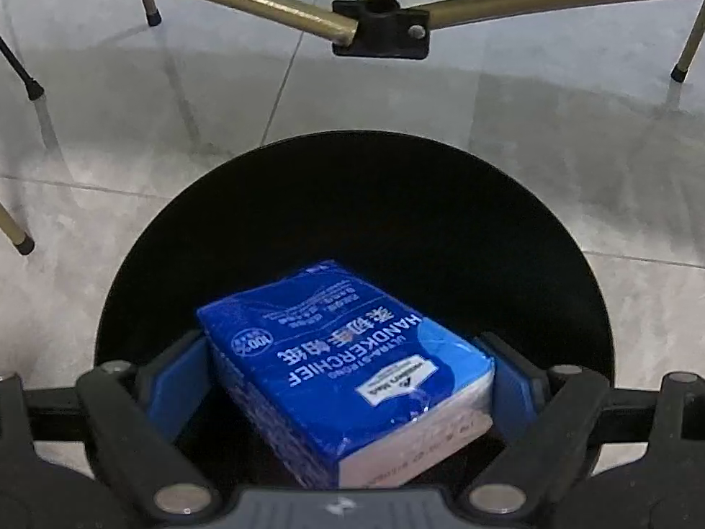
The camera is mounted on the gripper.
How far does the camera sit from the blue handkerchief tissue pack seen at (342,373), in cm? A rough figure will do. Spell it out.
Twelve centimetres.

Ignore everything else; how wide is the blue handkerchief tissue pack seen at (342,373), in cm? A rough figure will do. Spell it out.
Five centimetres.

Find the depth of the black round bin seen at (522,215). Measure in cm. A rough figure will do. Spell it out.
Twenty-five centimetres.

